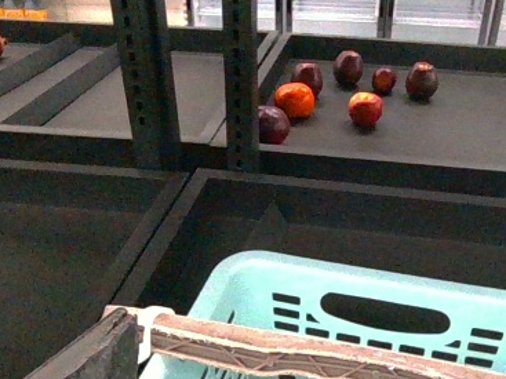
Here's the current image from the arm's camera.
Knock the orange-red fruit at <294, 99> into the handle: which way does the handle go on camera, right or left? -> right
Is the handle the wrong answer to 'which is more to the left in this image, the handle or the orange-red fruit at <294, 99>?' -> yes
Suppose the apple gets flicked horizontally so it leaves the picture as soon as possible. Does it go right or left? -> right
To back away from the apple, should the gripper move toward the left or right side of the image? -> left
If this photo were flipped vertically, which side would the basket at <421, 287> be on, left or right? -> right
